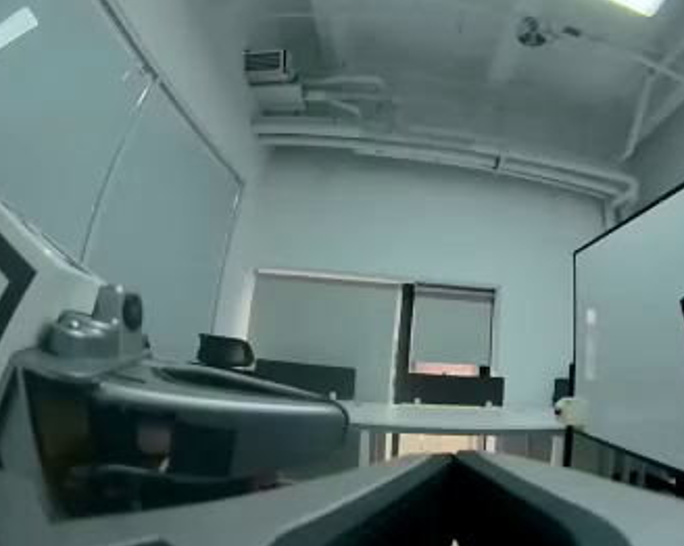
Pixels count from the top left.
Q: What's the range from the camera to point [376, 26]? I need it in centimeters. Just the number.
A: 205.7
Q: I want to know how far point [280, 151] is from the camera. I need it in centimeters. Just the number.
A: 286.9
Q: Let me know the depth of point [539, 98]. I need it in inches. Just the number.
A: 84.2
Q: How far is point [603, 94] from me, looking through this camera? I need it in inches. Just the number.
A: 71.6
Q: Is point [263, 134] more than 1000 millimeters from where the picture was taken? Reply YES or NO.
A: YES
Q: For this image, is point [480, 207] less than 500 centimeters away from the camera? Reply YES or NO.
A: YES
